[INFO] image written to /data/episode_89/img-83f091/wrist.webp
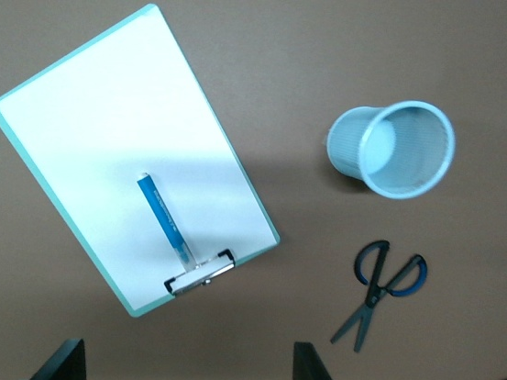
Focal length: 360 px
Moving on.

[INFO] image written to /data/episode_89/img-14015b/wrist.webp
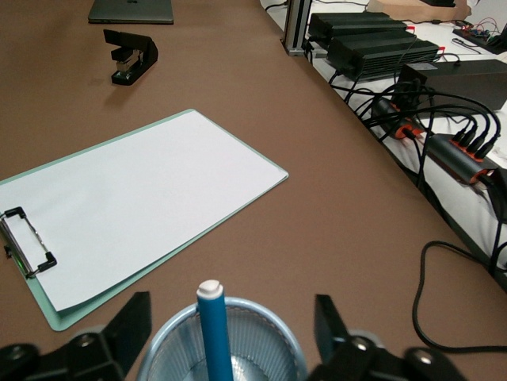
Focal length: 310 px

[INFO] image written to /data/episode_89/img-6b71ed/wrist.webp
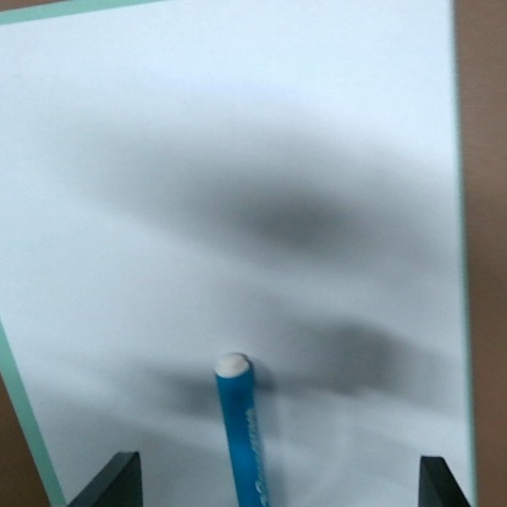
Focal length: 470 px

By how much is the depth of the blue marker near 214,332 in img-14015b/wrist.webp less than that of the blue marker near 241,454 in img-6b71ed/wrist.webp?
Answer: 5.4 cm
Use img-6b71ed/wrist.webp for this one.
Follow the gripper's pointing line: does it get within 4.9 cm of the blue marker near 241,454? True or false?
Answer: true
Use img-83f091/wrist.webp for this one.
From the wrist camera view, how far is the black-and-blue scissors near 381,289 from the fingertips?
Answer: 38.3 cm
